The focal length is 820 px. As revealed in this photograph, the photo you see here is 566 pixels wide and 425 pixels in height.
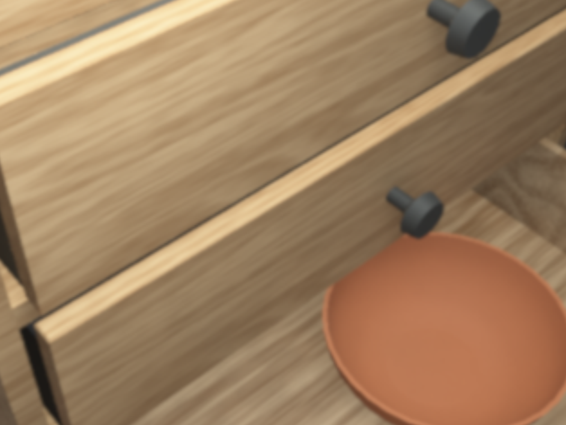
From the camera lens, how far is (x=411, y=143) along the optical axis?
44.8 cm

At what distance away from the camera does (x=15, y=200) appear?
0.27m

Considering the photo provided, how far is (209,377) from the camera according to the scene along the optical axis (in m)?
0.57

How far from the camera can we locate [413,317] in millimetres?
612

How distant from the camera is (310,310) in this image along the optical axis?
2.025 feet

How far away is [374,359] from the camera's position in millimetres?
584

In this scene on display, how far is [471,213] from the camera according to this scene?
700 millimetres

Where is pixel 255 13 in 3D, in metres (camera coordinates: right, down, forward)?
(-0.010, -0.072, 0.299)

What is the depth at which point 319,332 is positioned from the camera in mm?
604

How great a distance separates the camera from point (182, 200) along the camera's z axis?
13.08 inches
